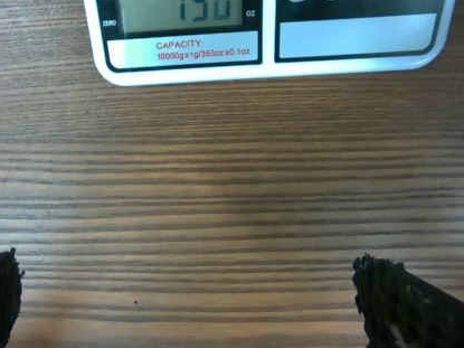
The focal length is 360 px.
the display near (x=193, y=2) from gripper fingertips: 107 millimeters
